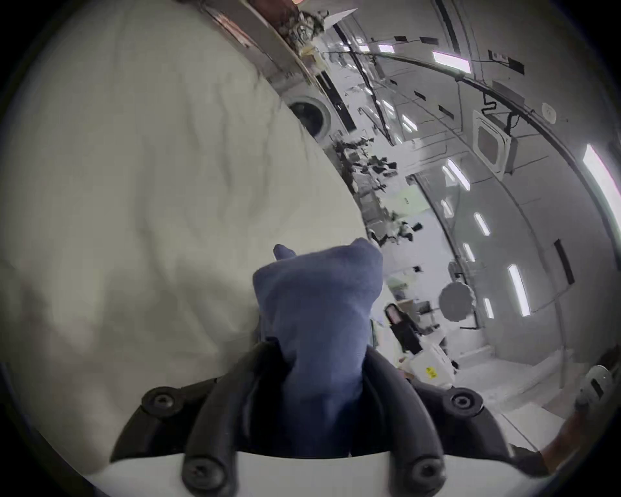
Give me the difference in range between the spot at pixel (347, 149) and the spot at pixel (288, 170), the first being farther. No need to be exact. Answer in a sentence.
The spot at pixel (347, 149) is farther by 585 centimeters.

What's the distance to the spot at pixel (246, 118) from the camera position? No need to be exact. Tell me briefly.
Looks like 34 centimeters.

Estimate the camera's range to the spot at pixel (326, 204). No need to be exact. Answer in a sentence.
The depth is 66 centimeters.

Tell me how far into the scene the spot at pixel (262, 193) sits, measured from the camera. No need to be exact. Tell me briefly.
33 centimeters, roughly.

At what distance from the camera does the spot at pixel (411, 236) appear? No need to be exact. Tell me briefly.
Depth: 395 centimeters.

depth of the spot at pixel (289, 231)
No need to be exact. Answer in a sentence.
The spot at pixel (289, 231) sits about 38 centimeters away.

Between the spot at pixel (411, 236) and the spot at pixel (347, 149), what's the distance? No need to be exact. Tell me briefly.
Somewhere around 432 centimeters.

